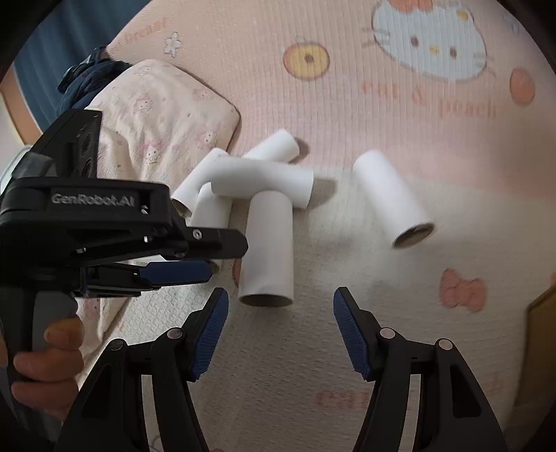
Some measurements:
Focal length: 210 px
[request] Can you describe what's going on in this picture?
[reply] Several white cylindrical tubes are lying on a pinkish sheet printed with cartoon designs, most of them piled together near the middle. Black gripper parts reach in from the left and the bottom, and some fingertips show at the left edge. A pale floral cloth or pillow sits in the background.
[request] I'd like the distance from the camera to the single tube at pixel (393, 198). Measure in millimeters. Number only.
[reply] 161
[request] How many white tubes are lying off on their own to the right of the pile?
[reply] There is one white tube on its own to the right.
[request] the depth at point (272, 246)? Measure in millimeters. Number only.
[reply] 165
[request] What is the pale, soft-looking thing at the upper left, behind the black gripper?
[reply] It looks like a pillow or bundled cloth with a small floral pattern.
[request] How long would a straight line from the single tube at pixel (393, 198) to point (441, 332) be? Measure in millimeters. Number only.
[reply] 118
